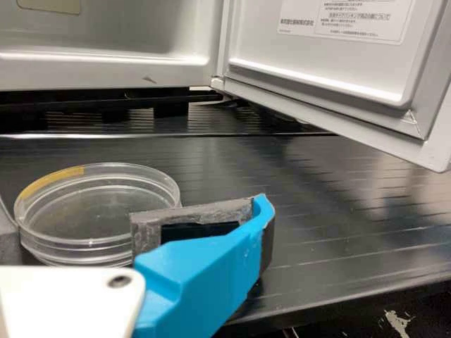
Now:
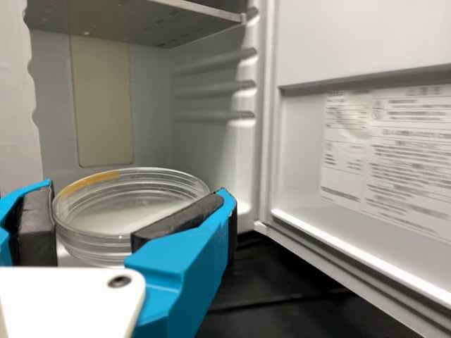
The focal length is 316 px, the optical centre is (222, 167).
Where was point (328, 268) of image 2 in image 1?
[277, 102]
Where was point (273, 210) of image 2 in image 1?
[231, 60]
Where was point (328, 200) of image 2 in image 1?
[285, 33]
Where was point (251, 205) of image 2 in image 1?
[209, 59]
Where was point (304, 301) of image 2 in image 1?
[253, 136]
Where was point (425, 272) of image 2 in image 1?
[362, 76]
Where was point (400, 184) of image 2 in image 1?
out of view
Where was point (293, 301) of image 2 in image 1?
[243, 135]
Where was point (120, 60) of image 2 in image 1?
out of view
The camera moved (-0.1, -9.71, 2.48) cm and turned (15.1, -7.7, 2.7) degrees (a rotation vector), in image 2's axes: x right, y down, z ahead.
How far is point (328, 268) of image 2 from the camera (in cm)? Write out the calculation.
Same point in image 1: (277, 102)
Lens distortion: small
Without the rotation = (277, 102) rotated by (-15.1, 7.7, -2.7) degrees = (319, 182)
Parallax in y = 182 - 268 = -86 px
Pixels from centre = 182 - 167 = 15 px
Depth = (focal length · move down - pixels from centre · move ahead) / parallax = (316 · (-9.71) - 15 · 2.48) / (-86) = (-3068.36 - 37.2) / (-86) = -3105.56 / (-86) = 36.1 cm
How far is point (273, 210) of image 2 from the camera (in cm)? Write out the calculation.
Same point in image 1: (231, 60)
Lens distortion: small
Without the rotation = (231, 60) rotated by (-15.1, 7.7, -2.7) degrees = (270, 145)
Parallax in y = 145 - 210 = -65 px
Pixels from centre = 145 - 167 = -22 px
Depth = (focal length · move down - pixels from centre · move ahead) / parallax = (316 · (-9.71) - (-22) · 2.48) / (-65) = (-3068.36 - (-54.56)) / (-65) = -3013.8 / (-65) = 46.4 cm
